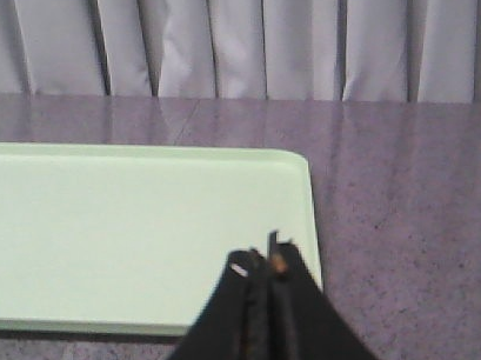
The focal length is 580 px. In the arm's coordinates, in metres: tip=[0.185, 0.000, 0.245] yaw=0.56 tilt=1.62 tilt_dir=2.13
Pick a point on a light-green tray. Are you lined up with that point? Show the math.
Light-green tray: at (7, 235)
Going straight down, the gripper lands: below the picture
Error right in the picture ≈ -0.185 m
Error up in the picture ≈ 0.271 m
Picture right, in the arm's axes = (cos(yaw), sin(yaw)) = (cos(0.56), sin(0.56)) = (0.847, 0.531)
Picture up, in the arm's axes = (-sin(yaw), cos(yaw)) = (-0.531, 0.847)
Move = error right * picture right + error up * picture up = -0.185 * (0.847, 0.531) + 0.271 * (-0.531, 0.847) = (-0.301, 0.131) m
Goal = tip + move = (0.185, 0.000) + (-0.301, 0.131) = (-0.116, 0.131) m
Distance to move = sqrt((-0.301)^2 + 0.131^2) = 0.328 m
Lined up (within 0.02 m)? 0.328 >= 0.02, so no
